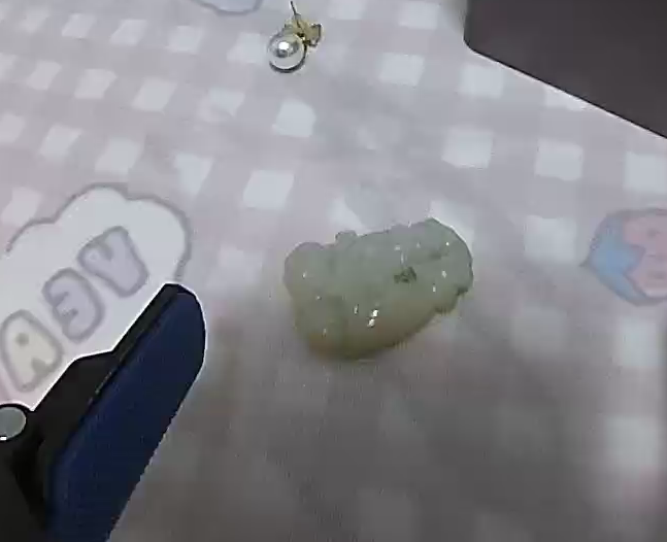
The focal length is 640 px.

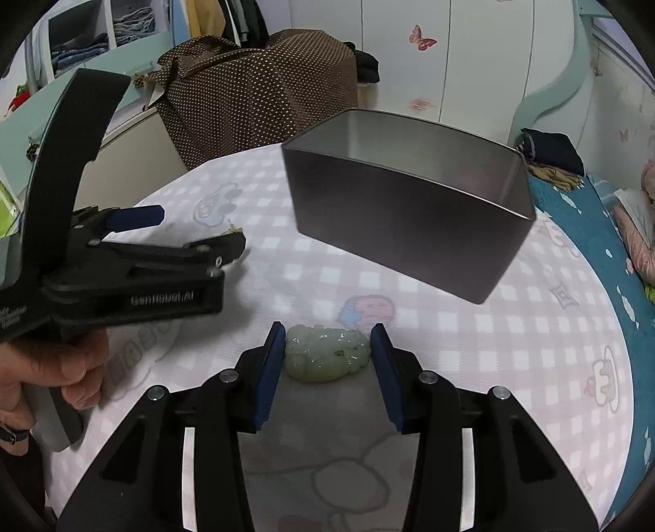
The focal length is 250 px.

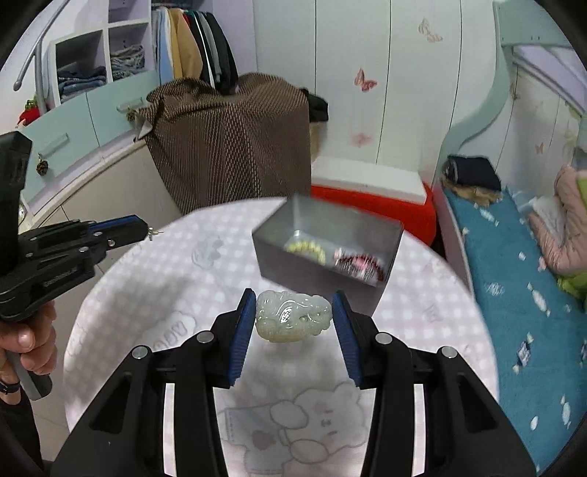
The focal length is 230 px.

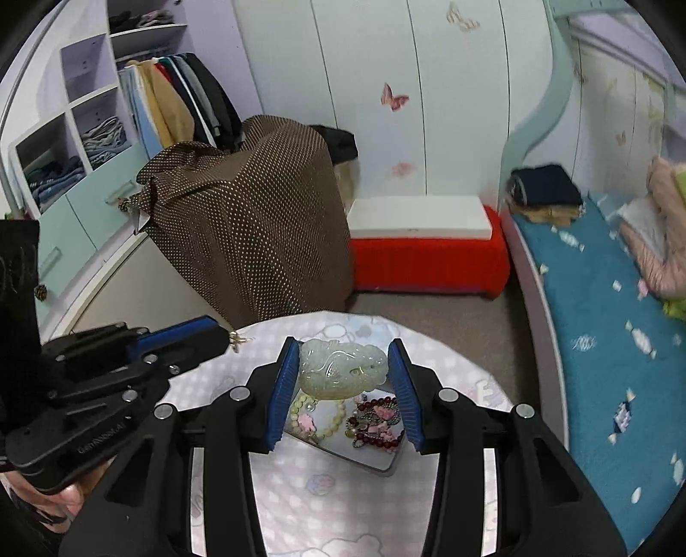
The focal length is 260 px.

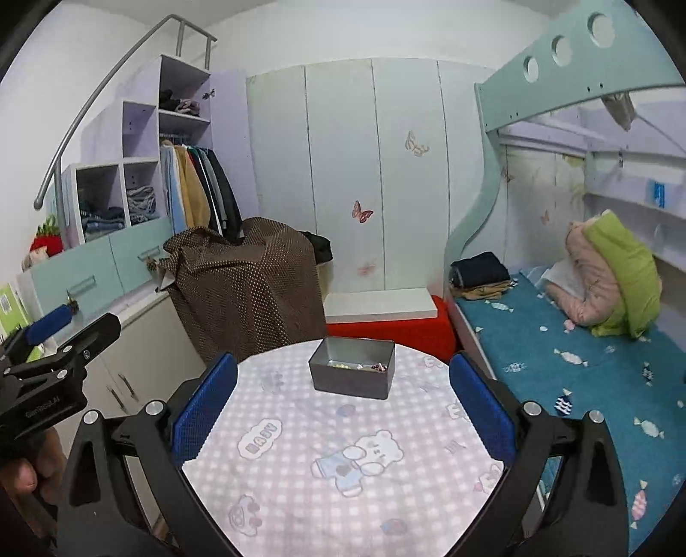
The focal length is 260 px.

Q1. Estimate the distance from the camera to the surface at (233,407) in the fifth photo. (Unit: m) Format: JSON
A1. {"result_m": 0.434}

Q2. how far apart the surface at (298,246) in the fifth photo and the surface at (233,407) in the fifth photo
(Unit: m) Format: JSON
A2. {"result_m": 0.828}

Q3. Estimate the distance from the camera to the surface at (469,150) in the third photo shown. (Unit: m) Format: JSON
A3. {"result_m": 0.931}

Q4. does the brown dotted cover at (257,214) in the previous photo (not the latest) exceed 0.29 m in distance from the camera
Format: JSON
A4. {"result": true}

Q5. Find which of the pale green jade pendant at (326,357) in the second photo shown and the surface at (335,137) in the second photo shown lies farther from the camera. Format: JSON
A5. {"result": "surface at (335,137) in the second photo shown"}

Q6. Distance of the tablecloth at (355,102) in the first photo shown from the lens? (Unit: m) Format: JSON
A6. {"result_m": 0.175}

